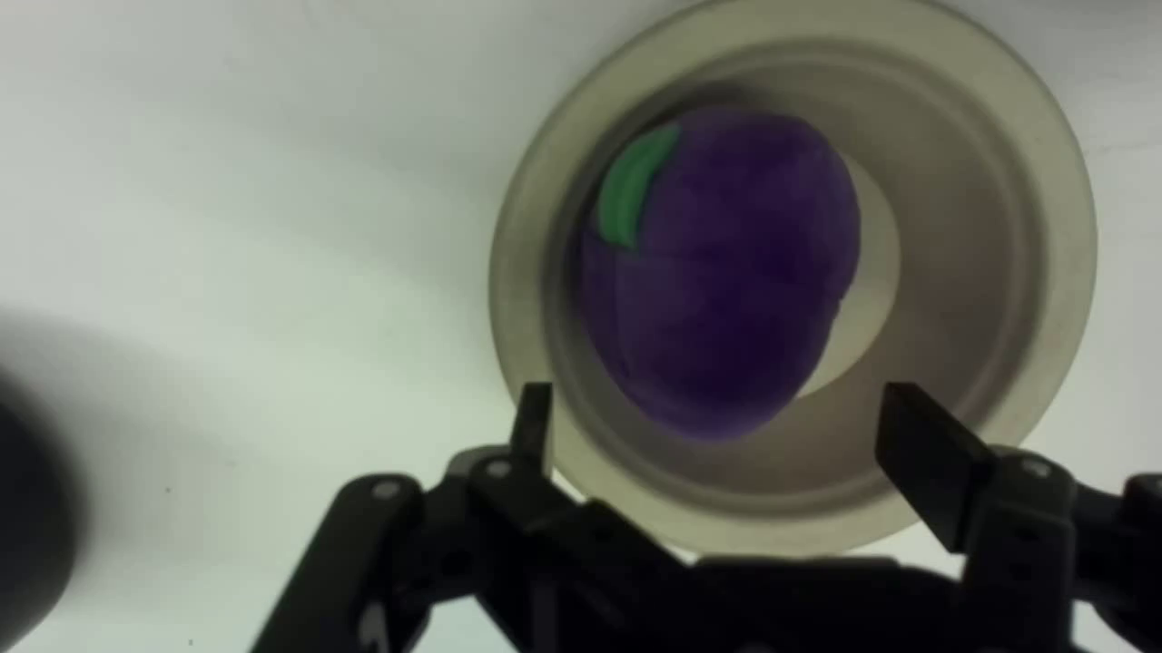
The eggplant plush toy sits 13.3 cm from the camera.
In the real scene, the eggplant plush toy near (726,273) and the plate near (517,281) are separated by 6.5 cm, point to point.
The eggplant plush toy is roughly 6.9 cm across.
